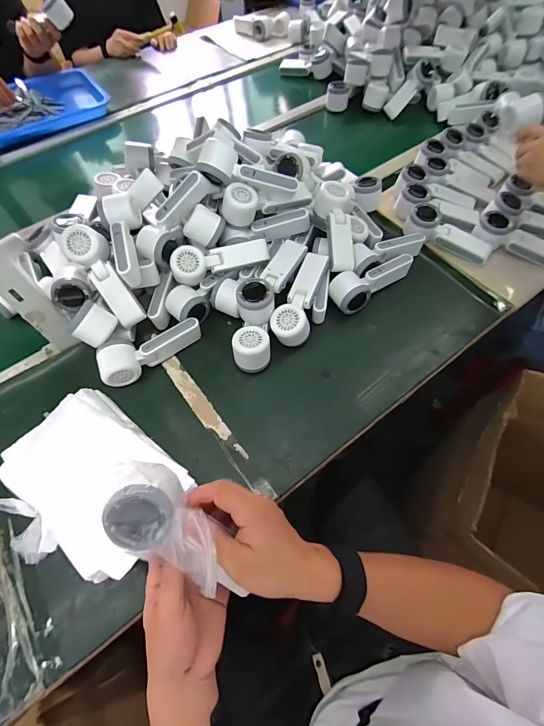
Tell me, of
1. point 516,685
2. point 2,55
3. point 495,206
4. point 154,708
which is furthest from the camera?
point 2,55

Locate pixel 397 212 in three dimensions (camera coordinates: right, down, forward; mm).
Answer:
(262, -312, 721)

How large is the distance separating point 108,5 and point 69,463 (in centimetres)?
176.1

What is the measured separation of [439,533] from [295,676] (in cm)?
36.8

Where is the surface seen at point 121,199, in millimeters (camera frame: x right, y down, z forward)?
(-241, -262, 558)

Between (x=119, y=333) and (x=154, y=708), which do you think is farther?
(x=119, y=333)

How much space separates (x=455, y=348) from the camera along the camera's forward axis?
56.8 cm

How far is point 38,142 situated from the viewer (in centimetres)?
95.0

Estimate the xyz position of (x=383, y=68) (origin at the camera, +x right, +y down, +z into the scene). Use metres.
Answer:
(0.290, -0.766, 0.904)

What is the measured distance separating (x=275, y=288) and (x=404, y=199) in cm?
36.3

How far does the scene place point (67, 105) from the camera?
41.44 inches

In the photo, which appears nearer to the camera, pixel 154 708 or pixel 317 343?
pixel 154 708

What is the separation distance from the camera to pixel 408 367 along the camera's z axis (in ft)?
1.839

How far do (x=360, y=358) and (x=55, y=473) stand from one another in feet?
1.556

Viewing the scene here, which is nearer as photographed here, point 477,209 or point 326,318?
point 326,318

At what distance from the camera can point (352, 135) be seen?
39.42 inches

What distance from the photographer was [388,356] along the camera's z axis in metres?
0.578

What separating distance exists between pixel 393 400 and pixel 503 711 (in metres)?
0.346

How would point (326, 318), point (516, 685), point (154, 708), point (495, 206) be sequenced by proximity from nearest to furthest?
point (516, 685) < point (154, 708) < point (326, 318) < point (495, 206)

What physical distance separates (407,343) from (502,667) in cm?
41.5

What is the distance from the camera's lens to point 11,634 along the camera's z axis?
0.402m

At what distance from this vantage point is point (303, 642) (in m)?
0.527

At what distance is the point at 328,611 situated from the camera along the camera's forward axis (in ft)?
1.756
